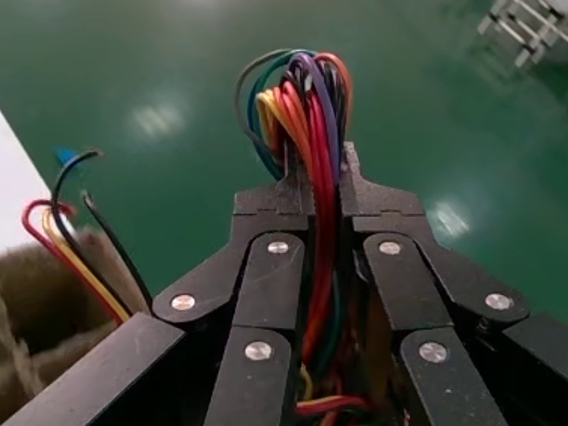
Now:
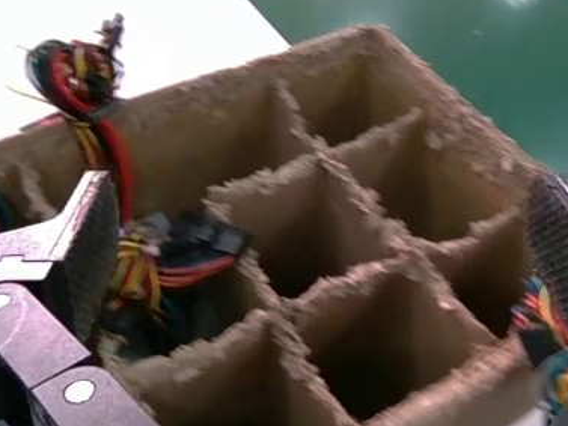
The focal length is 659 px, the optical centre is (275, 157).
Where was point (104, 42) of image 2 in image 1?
out of view
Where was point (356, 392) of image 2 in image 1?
out of view
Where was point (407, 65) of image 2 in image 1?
[118, 275]
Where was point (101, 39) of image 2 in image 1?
out of view
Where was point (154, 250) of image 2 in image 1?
out of view
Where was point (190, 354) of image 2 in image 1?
out of view
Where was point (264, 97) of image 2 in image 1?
out of view
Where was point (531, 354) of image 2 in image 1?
out of view
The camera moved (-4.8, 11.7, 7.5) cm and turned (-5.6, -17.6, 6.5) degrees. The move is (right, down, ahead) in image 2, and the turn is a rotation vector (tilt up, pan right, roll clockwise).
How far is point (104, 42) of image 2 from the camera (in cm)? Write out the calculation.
Match in image 1: out of view, so can't triangulate
Estimated depth ≈ 41.9 cm
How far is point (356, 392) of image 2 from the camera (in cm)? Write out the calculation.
Match in image 1: out of view, so can't triangulate
Estimated depth ≈ 48.7 cm
